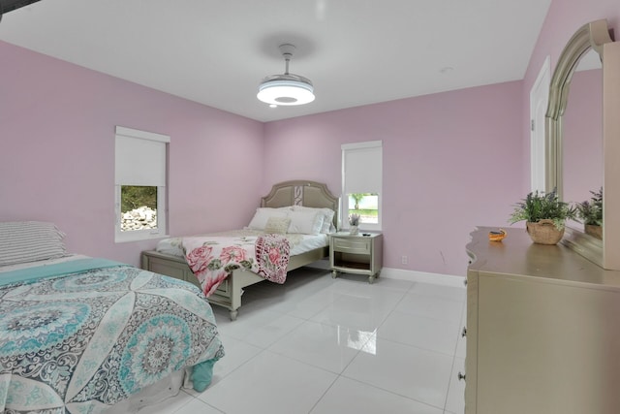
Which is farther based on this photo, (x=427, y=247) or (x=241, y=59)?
(x=427, y=247)

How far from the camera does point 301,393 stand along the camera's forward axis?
1.87 m

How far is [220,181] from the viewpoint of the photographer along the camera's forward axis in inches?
187

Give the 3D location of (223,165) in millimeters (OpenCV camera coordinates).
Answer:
(-1397, -671, 4785)

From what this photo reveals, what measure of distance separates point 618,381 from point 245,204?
16.0 ft

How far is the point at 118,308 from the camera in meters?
1.57

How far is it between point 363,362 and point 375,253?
2118 mm

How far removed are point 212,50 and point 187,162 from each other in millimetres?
1826

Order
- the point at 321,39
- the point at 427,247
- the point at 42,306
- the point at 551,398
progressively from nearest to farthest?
1. the point at 551,398
2. the point at 42,306
3. the point at 321,39
4. the point at 427,247

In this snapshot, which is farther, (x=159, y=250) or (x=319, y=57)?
(x=159, y=250)

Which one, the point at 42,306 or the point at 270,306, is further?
the point at 270,306

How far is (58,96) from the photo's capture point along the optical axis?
9.87 feet

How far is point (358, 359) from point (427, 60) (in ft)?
9.53

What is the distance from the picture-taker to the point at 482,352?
101 cm

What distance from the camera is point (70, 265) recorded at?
7.65 feet

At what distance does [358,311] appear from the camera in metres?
3.17

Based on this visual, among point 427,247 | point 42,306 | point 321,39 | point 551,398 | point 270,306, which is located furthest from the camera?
point 427,247

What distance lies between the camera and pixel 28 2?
1.76 metres

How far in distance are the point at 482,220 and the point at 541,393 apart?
10.7 ft

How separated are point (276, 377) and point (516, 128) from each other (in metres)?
3.78

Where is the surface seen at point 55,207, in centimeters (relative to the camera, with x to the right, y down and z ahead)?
(-258, 0, 301)

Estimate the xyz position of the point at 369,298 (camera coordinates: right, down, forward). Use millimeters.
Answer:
(720, 1101, 3590)

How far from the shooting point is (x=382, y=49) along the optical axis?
2826mm
